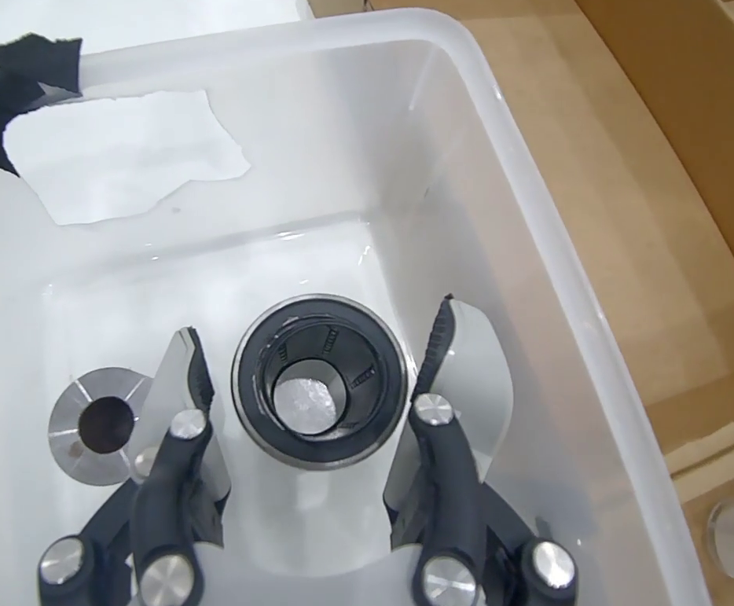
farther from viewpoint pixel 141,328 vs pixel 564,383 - pixel 141,328
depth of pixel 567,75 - 0.264 m
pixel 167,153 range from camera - 0.126 m
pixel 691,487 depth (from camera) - 0.119 m
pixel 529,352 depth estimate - 0.113 m
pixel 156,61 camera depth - 0.100 m
